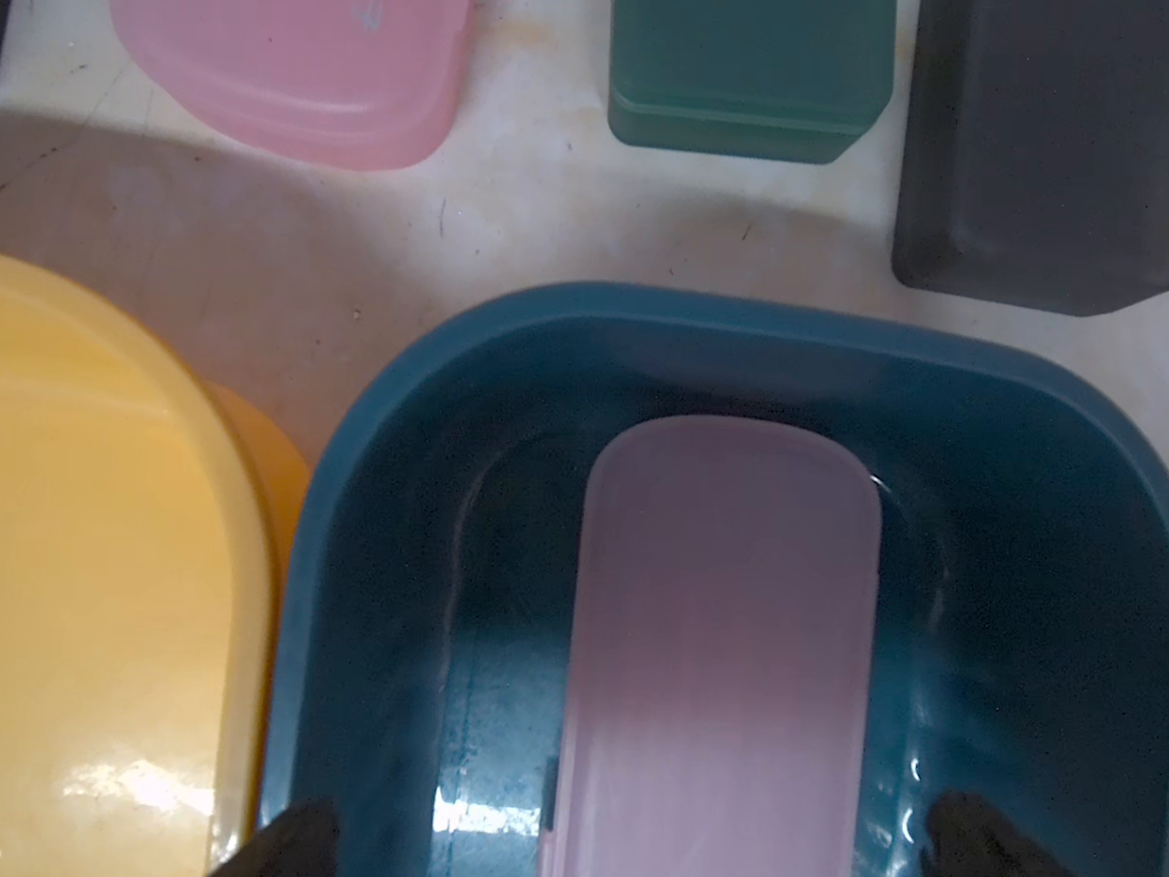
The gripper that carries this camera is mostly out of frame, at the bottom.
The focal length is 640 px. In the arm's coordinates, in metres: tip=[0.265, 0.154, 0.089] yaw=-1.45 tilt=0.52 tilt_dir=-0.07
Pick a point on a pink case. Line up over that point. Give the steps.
Pink case: at (698, 840)
Going straight down, the gripper lands at: (617, 728)
Error right in the image ≈ 0.021 m
Error up in the image ≈ -0.028 m
Image right, in the arm's axes = (cos(yaw), sin(yaw)) = (cos(-1.45), sin(-1.45)) = (0.121, -0.993)
Image up, in the arm's axes = (-sin(yaw), cos(yaw)) = (0.993, 0.121)
Move = error right × image right + error up × image up = 0.021 × (0.121, -0.993) + (-0.028) × (0.993, 0.121) = (-0.025, -0.024) m
Goal = tip + move = (0.265, 0.154) + (-0.025, -0.024) = (0.240, 0.130) m
Distance to move = √((-0.025)² + (-0.024)²) = 0.035 m
Already lined up (within 0.02 m)? 0.035 ≥ 0.02, so no
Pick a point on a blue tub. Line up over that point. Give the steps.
Blue tub: at (1038, 663)
Going straight down, the gripper lands at: (617, 728)
Error right in the image ≈ 0.102 m
Error up in the image ≈ 0.015 m
Image right, in the arm's axes = (cos(yaw), sin(yaw)) = (cos(-1.45), sin(-1.45)) = (0.121, -0.993)
Image up, in the arm's axes = (-sin(yaw), cos(yaw)) = (0.993, 0.121)
Move = error right × image right + error up × image up = 0.102 × (0.121, -0.993) + 0.015 × (0.993, 0.121) = (0.027, -0.099) m
Goal = tip + move = (0.265, 0.154) + (0.027, -0.099) = (0.292, 0.055) m
Distance to move = √(0.027² + (-0.099)²) = 0.103 m
Already lined up (within 0.02 m)? 0.103 ≥ 0.02, so no
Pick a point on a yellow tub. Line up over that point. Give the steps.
Yellow tub: at (7, 526)
Going straight down, the gripper lands at: (617, 728)
Error right in the image ≈ -0.150 m
Error up in the image ≈ 0.045 m
Image right, in the arm's axes = (cos(yaw), sin(yaw)) = (cos(-1.45), sin(-1.45)) = (0.121, -0.993)
Image up, in the arm's axes = (-sin(yaw), cos(yaw)) = (0.993, 0.121)
Move = error right × image right + error up × image up = -0.150 × (0.121, -0.993) + 0.045 × (0.993, 0.121) = (0.027, 0.154) m
Goal = tip + move = (0.265, 0.154) + (0.027, 0.154) = (0.292, 0.308) m
Distance to move = √(0.027² + 0.154²) = 0.156 m
Already lined up (within 0.02 m)? 0.156 ≥ 0.02, so no
